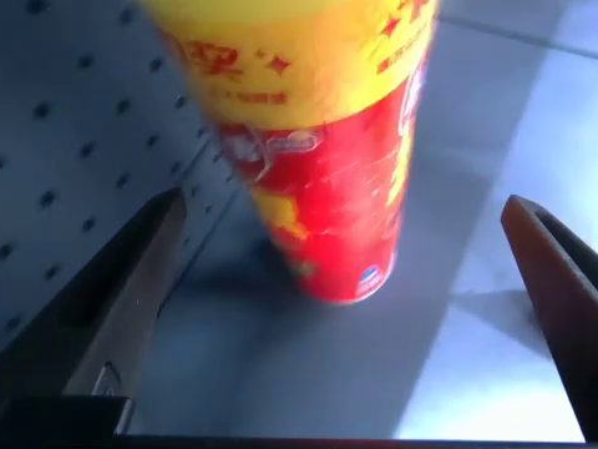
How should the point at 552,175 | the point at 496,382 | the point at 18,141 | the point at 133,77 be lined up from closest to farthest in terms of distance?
the point at 18,141 → the point at 133,77 → the point at 496,382 → the point at 552,175

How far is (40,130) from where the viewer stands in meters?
0.14

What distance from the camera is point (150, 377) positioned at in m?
0.24

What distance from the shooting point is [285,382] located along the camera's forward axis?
0.23 m

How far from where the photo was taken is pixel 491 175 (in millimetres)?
265

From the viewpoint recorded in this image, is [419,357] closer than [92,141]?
No

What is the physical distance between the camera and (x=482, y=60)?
30.1cm

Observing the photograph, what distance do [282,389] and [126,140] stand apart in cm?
15.1

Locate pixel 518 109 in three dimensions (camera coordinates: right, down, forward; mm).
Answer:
(156, -81, 284)

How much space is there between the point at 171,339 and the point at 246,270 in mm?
61

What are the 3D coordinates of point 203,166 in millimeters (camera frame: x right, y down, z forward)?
(-53, -33, 235)

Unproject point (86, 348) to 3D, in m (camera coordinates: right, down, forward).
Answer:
(-0.038, 0.022, 0.073)

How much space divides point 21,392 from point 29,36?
0.375 feet

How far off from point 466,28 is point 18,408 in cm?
35.1

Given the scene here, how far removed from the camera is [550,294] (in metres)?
0.10

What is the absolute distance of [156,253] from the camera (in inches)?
4.10

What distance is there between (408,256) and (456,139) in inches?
3.76

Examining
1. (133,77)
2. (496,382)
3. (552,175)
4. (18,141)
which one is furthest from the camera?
(552,175)

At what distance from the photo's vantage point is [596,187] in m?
0.25

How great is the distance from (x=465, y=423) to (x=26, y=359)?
0.675 ft

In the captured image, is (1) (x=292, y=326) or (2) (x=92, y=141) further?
(1) (x=292, y=326)

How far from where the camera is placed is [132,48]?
16.4 cm
